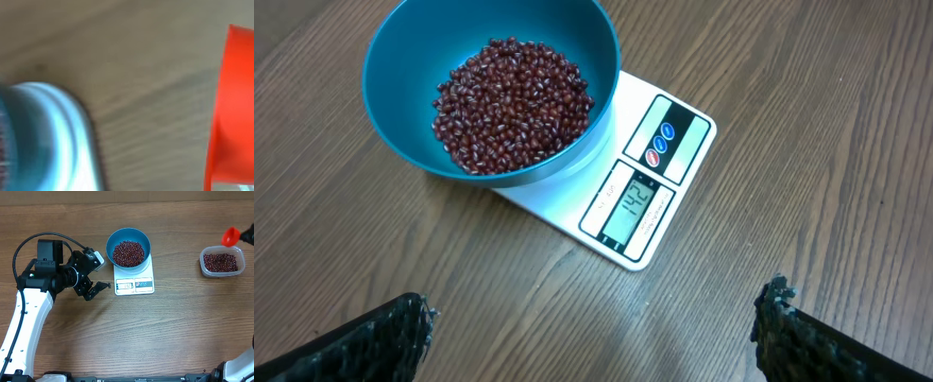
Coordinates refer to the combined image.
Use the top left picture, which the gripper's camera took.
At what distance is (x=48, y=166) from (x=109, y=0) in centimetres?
18.9

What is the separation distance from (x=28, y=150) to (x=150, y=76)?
13.8 cm

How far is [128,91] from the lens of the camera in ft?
1.410

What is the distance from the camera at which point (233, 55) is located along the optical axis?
0.459ft

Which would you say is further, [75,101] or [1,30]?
[1,30]

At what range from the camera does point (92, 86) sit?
1.504ft

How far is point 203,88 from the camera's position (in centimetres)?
37.8

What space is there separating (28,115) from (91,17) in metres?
0.131

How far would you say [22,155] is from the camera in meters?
0.384

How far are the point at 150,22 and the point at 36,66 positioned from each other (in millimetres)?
166

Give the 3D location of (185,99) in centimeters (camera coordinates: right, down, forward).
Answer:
(5.9, 0.3, 39.0)

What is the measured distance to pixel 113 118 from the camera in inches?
17.35

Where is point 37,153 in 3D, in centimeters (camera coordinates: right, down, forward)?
(-8.5, 5.7, 40.7)

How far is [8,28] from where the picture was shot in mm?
538

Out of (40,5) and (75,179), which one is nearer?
(75,179)

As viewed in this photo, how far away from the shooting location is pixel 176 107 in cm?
39.5

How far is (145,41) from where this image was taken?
0.419m

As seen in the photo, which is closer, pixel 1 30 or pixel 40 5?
pixel 40 5

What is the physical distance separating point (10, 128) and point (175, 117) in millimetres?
152

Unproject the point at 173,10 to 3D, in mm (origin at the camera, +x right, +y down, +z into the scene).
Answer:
(48, -86, 401)

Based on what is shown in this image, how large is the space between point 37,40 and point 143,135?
0.186m

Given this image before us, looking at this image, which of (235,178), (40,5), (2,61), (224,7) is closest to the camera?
(235,178)

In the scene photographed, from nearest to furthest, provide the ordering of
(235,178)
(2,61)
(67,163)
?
(235,178) < (67,163) < (2,61)
